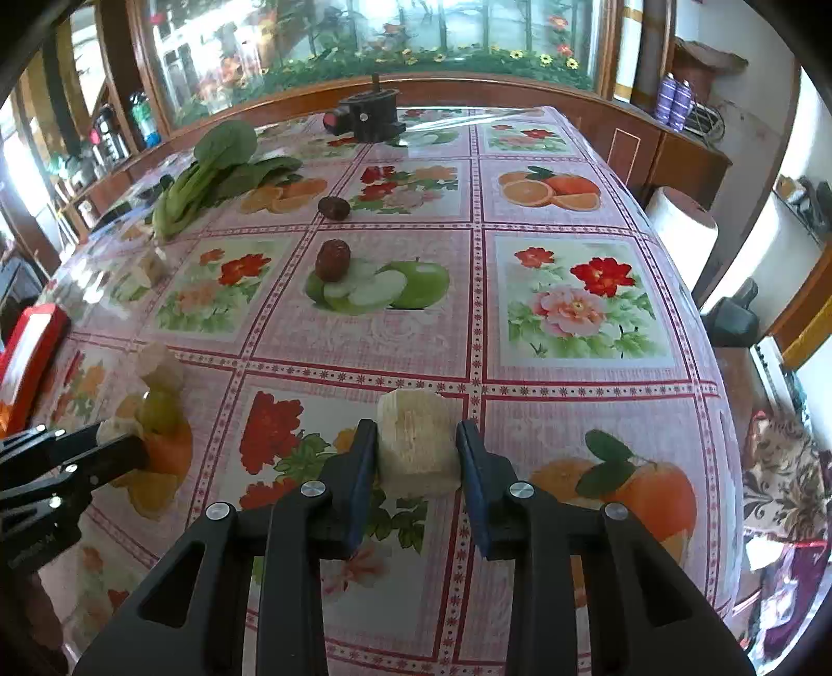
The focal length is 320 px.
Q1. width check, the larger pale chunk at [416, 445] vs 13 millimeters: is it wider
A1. Yes

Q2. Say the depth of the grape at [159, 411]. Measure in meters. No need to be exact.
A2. It's 0.13 meters away.

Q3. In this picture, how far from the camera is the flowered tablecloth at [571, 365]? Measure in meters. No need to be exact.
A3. Depth: 0.14 meters.

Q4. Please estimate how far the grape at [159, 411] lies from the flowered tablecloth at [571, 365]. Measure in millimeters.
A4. About 212 millimeters, straight-line.

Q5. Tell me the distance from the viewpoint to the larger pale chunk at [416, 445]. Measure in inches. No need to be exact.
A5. Looks like 4 inches.

